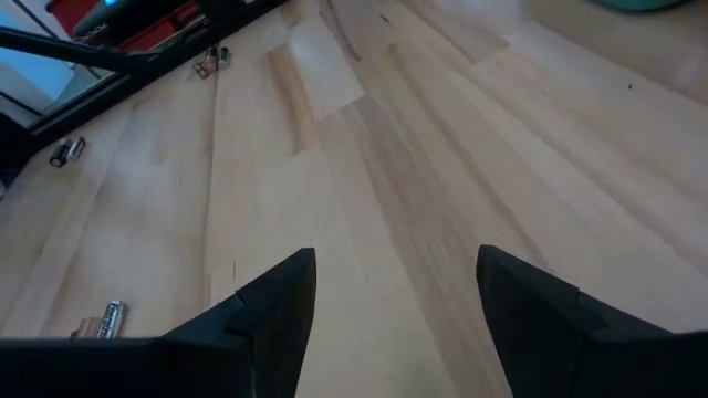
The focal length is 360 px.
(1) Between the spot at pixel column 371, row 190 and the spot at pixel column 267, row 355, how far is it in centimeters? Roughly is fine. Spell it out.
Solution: fourteen centimetres
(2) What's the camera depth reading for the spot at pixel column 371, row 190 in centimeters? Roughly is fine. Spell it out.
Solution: twenty centimetres
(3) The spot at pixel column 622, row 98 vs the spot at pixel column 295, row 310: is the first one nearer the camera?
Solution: no
